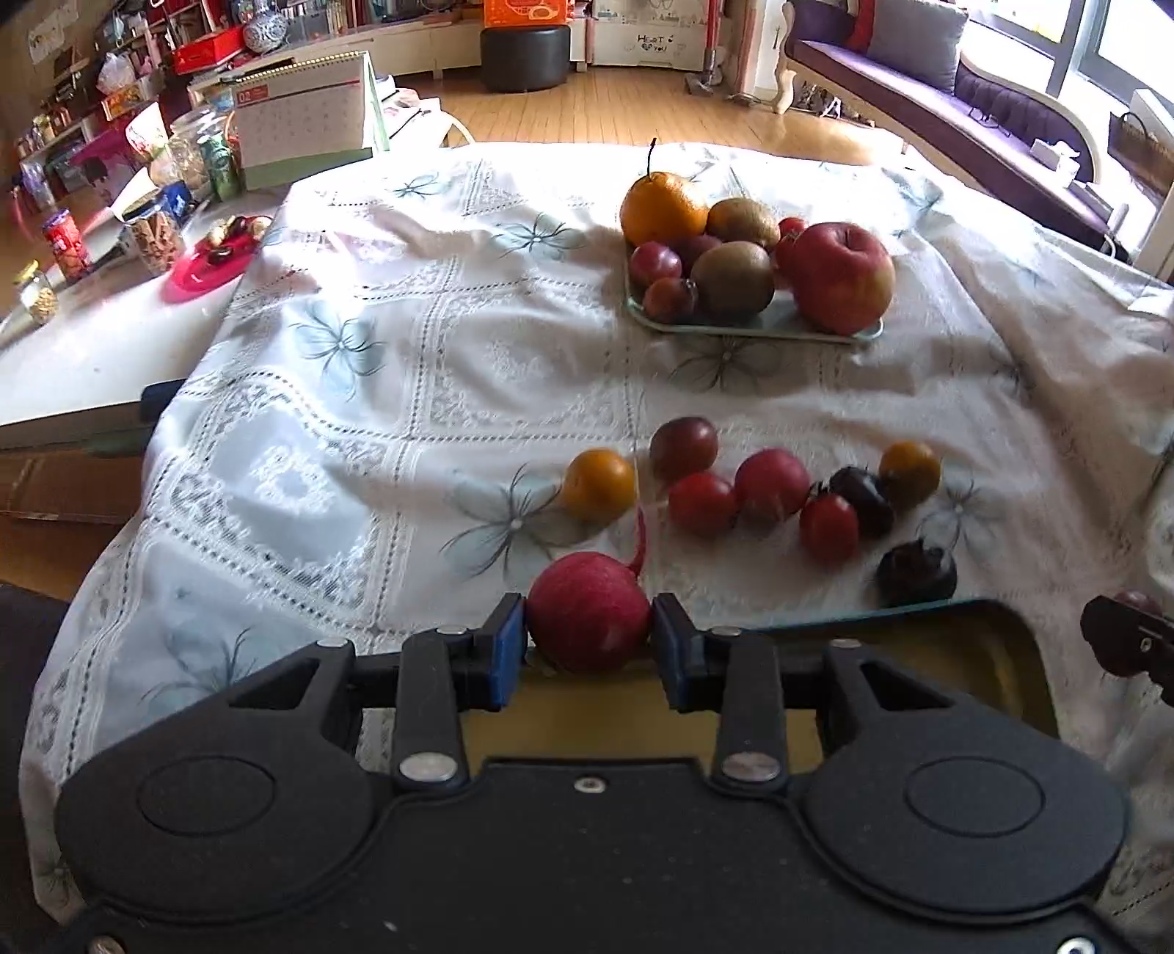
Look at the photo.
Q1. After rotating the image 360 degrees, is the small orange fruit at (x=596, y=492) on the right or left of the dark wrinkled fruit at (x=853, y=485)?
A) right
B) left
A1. B) left

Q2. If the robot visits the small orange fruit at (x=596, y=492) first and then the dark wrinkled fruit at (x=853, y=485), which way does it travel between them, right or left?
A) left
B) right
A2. B) right

